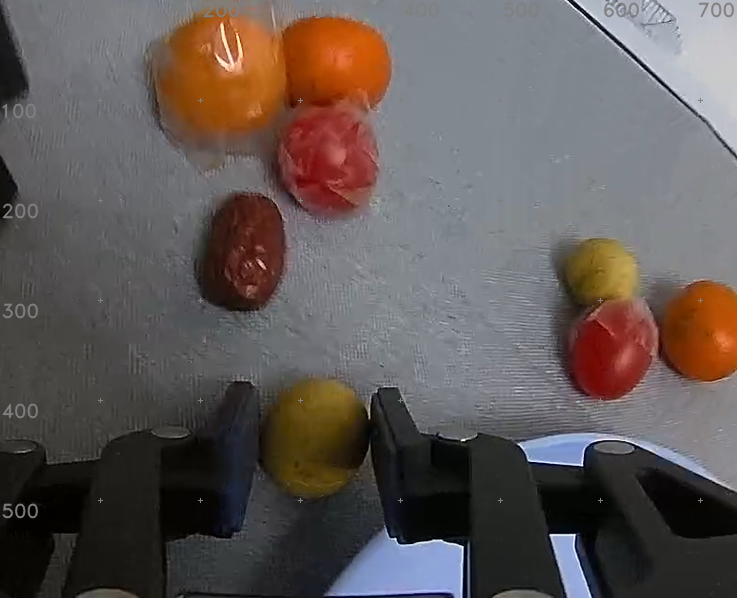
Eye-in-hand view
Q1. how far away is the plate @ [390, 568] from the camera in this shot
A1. 15.1cm

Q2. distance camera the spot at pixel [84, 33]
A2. 20.5cm

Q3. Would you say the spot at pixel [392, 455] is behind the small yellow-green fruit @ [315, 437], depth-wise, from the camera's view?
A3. no

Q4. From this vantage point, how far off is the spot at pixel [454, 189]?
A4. 24.7cm

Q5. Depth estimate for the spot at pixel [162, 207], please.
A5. 19.2cm

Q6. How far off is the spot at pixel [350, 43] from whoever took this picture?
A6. 21.1cm

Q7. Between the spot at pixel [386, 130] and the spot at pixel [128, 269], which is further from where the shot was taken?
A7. the spot at pixel [386, 130]

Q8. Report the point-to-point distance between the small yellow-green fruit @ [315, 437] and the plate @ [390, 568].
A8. 3.8cm

